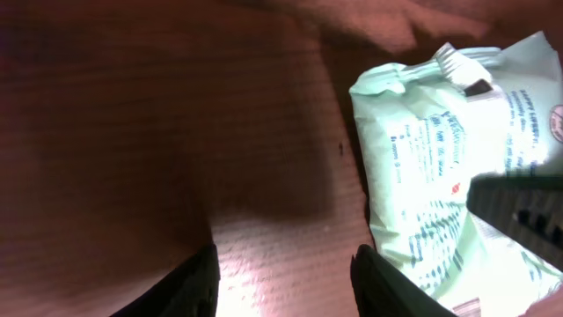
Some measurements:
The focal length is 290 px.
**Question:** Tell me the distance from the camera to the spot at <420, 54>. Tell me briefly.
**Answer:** 0.111 m, roughly.

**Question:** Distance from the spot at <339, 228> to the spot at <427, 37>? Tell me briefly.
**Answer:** Straight line: 0.082 m.

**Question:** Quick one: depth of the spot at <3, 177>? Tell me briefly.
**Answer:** It's roughly 0.075 m from the lens.

